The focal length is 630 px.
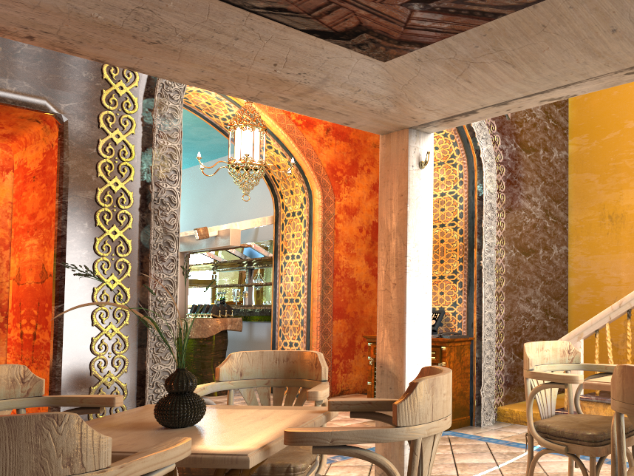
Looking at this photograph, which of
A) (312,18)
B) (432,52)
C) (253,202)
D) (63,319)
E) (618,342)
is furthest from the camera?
(253,202)

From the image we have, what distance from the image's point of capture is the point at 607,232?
796cm

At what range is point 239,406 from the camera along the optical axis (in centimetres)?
317

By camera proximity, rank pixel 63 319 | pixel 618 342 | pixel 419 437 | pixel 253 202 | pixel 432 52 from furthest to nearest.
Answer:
pixel 253 202
pixel 618 342
pixel 63 319
pixel 432 52
pixel 419 437

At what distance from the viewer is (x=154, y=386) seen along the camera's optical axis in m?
4.84

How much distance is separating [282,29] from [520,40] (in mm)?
970

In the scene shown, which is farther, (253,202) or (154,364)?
(253,202)

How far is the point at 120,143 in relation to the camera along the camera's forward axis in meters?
4.94

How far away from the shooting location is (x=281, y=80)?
3026 mm

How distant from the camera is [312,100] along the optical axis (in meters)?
3.27

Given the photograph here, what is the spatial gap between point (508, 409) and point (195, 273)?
8499 mm

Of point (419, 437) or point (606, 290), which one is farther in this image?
point (606, 290)

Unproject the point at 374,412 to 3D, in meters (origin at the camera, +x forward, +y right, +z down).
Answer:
(2.84, 0.27, 0.80)

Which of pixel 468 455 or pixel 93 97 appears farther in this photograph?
pixel 468 455

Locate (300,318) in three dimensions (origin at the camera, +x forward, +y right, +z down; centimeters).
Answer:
(997, -22, 126)

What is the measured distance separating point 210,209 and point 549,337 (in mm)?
8056

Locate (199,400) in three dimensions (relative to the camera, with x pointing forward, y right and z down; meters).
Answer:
(2.71, -0.46, 0.67)

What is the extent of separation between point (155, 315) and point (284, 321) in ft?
18.2

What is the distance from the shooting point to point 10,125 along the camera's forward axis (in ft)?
16.6

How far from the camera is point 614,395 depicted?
8.41 ft

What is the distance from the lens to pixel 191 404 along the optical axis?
105 inches

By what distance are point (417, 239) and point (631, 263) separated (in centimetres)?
530

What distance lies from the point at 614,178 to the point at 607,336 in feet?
8.79
